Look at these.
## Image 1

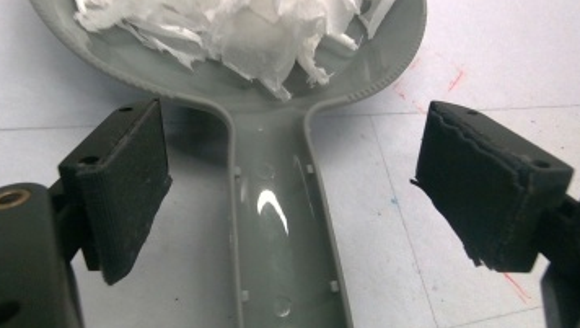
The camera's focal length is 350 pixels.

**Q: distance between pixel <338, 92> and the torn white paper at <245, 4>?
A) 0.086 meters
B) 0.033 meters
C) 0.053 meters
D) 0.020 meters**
C

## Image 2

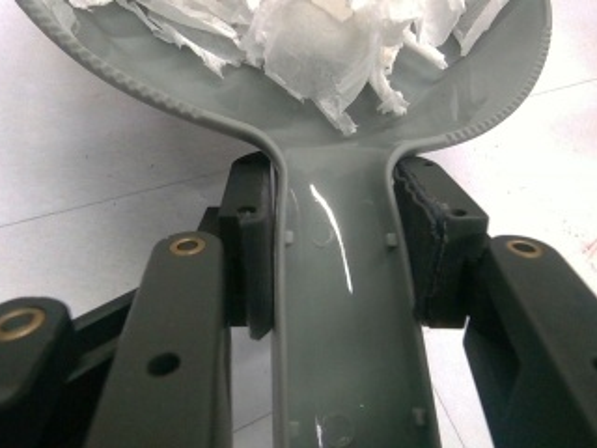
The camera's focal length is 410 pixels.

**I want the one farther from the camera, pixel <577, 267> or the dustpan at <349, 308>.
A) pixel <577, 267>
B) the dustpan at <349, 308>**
A

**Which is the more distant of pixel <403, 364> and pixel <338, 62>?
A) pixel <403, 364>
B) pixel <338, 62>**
B

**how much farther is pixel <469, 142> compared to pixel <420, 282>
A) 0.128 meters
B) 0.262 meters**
A

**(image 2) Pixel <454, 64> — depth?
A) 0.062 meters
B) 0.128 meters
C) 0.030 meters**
B

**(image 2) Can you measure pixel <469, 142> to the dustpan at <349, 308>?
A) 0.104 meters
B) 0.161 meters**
B

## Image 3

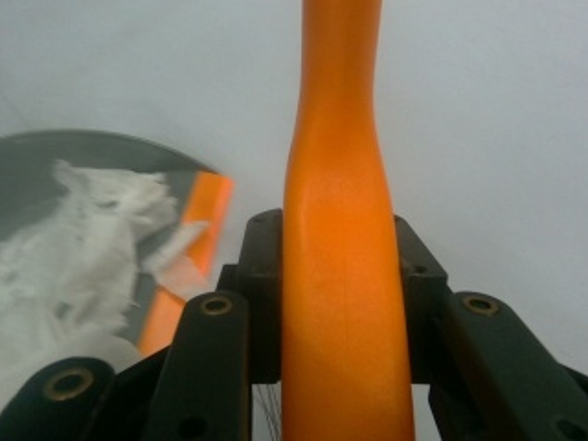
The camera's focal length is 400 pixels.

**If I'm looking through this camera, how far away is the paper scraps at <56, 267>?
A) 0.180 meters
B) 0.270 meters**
A

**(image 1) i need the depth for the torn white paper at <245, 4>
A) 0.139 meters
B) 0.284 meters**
A

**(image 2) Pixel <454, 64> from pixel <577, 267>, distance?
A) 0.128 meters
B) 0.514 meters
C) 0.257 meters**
A

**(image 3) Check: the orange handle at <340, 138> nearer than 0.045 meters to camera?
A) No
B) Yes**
A

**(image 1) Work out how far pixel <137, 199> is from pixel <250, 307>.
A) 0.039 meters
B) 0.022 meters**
A

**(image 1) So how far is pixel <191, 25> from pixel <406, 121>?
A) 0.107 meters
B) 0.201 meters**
A

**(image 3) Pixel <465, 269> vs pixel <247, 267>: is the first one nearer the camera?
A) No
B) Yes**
A

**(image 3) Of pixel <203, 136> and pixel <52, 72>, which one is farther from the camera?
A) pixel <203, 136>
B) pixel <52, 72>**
B

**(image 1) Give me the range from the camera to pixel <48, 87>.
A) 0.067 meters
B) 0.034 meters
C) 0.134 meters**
C

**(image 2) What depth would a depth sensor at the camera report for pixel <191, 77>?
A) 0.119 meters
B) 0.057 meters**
A

